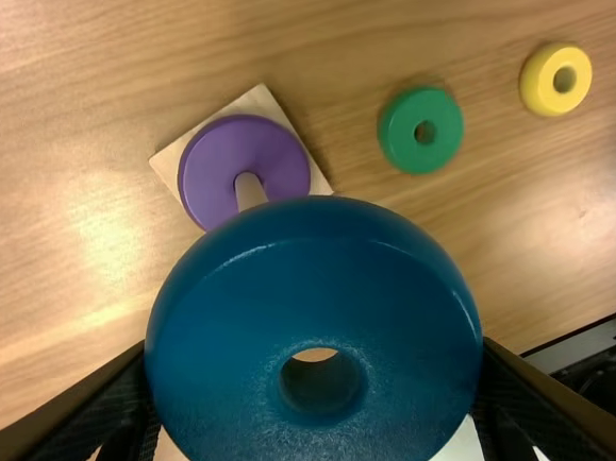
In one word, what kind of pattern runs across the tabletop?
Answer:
Woodgrain
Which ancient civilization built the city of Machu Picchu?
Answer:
Machu Picchu was built by the Inca civilization.
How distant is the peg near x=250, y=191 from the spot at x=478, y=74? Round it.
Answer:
19 cm.
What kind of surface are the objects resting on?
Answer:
They are resting on a brown surface that looks like wood.
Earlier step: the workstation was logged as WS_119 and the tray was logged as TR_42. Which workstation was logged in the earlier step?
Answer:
The workstation was logged as WS_119.
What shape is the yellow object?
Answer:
A ring with a round hole
